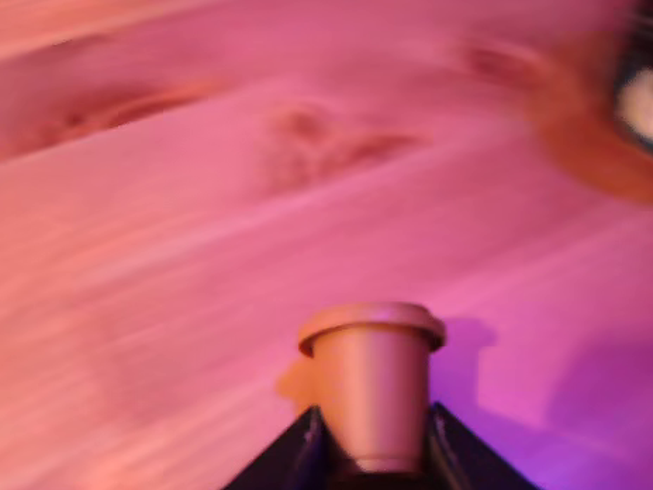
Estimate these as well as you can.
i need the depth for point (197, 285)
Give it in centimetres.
Approximately 16.0 cm.
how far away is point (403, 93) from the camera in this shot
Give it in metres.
Roughly 0.202 m from the viewpoint.
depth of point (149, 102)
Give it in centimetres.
Depth: 20.0 cm.
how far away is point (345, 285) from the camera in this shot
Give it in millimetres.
Somewhere near 160 mm.
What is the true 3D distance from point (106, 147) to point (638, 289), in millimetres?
About 150 mm apart.
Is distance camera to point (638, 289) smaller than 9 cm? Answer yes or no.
No.
